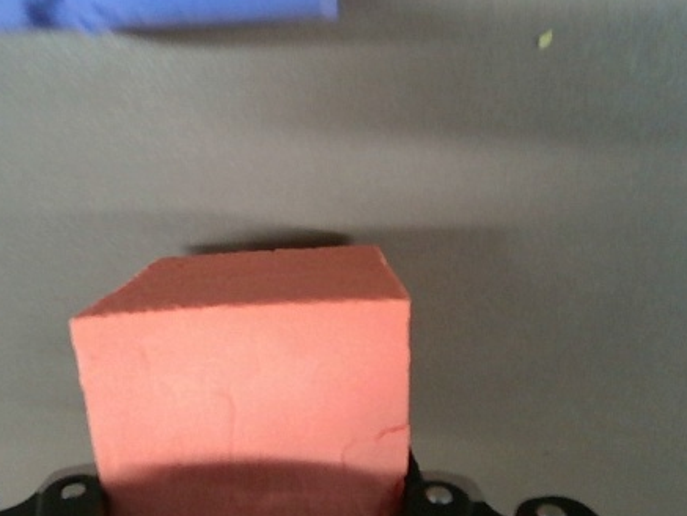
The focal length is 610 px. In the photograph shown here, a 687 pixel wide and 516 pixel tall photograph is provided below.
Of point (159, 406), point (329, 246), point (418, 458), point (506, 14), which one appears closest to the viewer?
point (159, 406)

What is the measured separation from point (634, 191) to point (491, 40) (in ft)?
0.182

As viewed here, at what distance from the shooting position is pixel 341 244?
17.2cm

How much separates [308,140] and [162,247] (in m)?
0.053

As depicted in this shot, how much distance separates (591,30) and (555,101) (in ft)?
0.060

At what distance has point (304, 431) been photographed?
0.114m

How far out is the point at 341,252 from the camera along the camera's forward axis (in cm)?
15.8

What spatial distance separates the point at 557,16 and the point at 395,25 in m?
0.039

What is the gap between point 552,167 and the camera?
16.2cm

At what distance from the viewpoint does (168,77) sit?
0.156 m

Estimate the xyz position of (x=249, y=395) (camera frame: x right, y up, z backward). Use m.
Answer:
(-0.017, -0.025, -0.111)

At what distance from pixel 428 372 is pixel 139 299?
0.324 feet

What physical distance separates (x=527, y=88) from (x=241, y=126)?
0.244ft

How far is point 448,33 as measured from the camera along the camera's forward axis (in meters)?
0.150

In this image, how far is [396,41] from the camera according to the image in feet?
0.497

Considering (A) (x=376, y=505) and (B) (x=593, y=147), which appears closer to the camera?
(A) (x=376, y=505)

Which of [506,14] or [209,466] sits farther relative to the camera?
[506,14]

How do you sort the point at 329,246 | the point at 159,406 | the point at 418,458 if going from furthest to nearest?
the point at 418,458 > the point at 329,246 > the point at 159,406

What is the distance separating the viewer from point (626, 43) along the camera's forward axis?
0.150 m

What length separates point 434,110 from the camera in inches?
6.20

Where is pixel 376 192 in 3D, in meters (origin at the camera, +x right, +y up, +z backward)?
(0.009, 0.018, -0.166)

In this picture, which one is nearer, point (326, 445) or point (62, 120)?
point (326, 445)

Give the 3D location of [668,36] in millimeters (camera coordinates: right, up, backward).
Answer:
(79, 54, -149)
